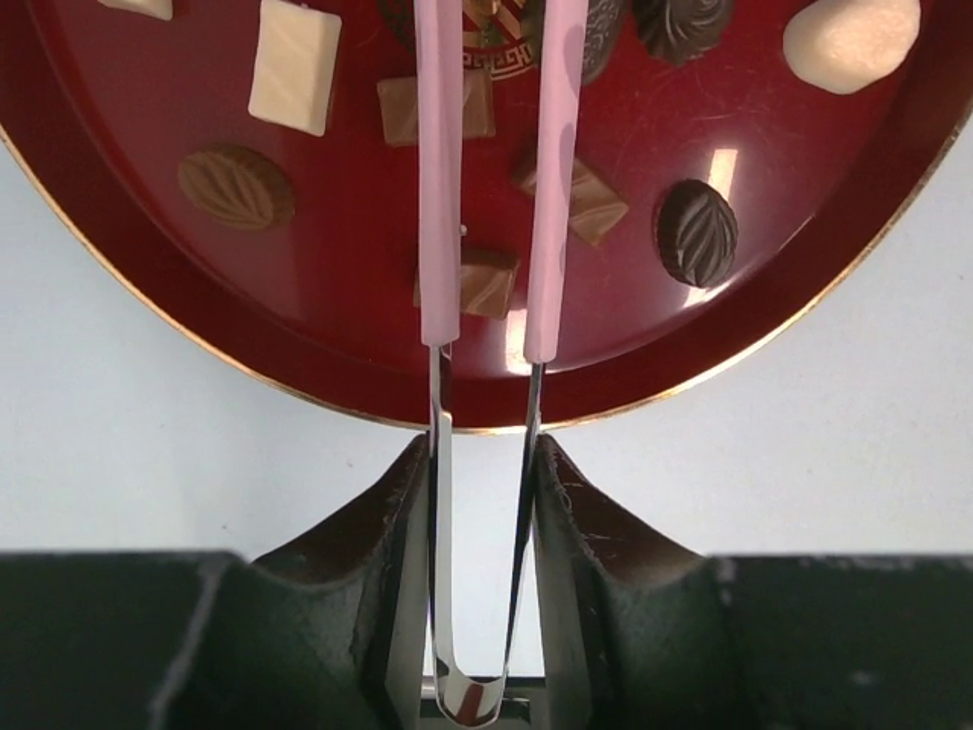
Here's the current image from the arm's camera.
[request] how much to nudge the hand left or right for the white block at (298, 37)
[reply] The lateral offset of the white block at (298, 37) from the gripper fingertips is 54 millimeters to the left.
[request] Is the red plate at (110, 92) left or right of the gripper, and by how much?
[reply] Laterally, the red plate at (110, 92) lies away from the gripper tips by 121 millimeters to the left.
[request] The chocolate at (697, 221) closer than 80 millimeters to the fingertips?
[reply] no
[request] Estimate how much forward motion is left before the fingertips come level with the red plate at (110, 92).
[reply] The fingertips would come level with the red plate at (110, 92) after a forward move of 110 millimeters.
